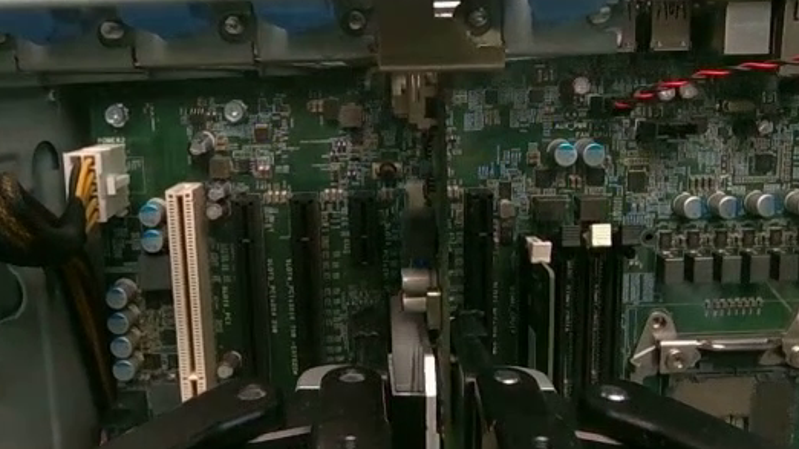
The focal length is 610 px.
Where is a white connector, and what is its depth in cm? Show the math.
Pixel: (109, 158)
Opposite edges: (91, 145), (104, 221)
Size in the image = √((104 - 91)² + (221 - 145)²) = 77 px
Actual size ≈ 2.5 cm
Depth = focal length × actual size / size in the image = 610 × 2.5 / 77 = 19.8 cm
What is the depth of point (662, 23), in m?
0.19
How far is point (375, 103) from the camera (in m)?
0.21
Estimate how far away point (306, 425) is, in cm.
9.8
